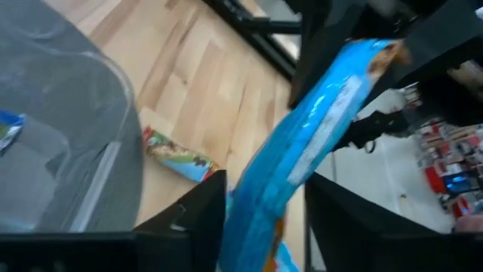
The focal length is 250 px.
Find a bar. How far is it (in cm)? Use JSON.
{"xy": [317, 121], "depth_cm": 9.0}
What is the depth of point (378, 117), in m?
0.66
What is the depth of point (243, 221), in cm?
9.3
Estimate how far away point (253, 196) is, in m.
0.09
